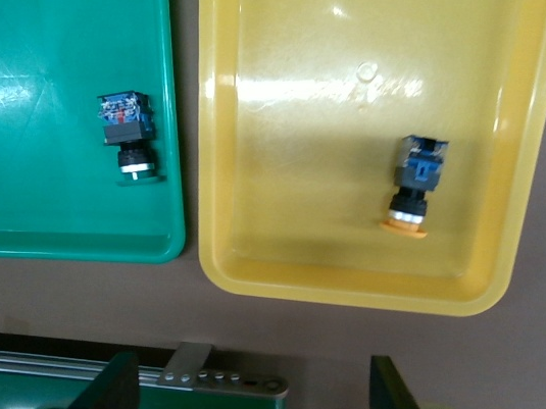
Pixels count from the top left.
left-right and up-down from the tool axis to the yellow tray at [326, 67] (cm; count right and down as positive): 5, -17
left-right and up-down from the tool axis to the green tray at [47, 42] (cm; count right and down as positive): -20, -20
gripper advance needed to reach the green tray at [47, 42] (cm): 21
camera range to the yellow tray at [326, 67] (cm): 32
